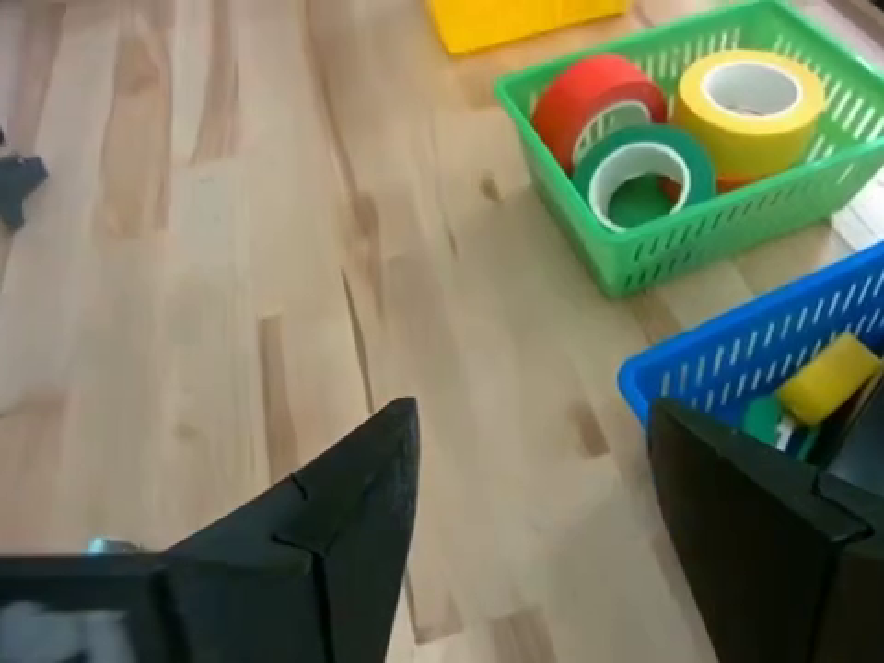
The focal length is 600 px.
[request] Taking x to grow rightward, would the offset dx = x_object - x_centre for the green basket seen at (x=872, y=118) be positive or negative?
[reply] positive
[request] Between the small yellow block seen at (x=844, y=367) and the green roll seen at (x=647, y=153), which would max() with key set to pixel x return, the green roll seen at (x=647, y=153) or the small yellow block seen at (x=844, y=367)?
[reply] the small yellow block
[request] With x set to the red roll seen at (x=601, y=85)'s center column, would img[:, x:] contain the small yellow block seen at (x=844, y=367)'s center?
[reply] yes
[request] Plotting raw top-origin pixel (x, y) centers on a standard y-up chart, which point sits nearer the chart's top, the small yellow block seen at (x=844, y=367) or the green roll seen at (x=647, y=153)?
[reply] the small yellow block
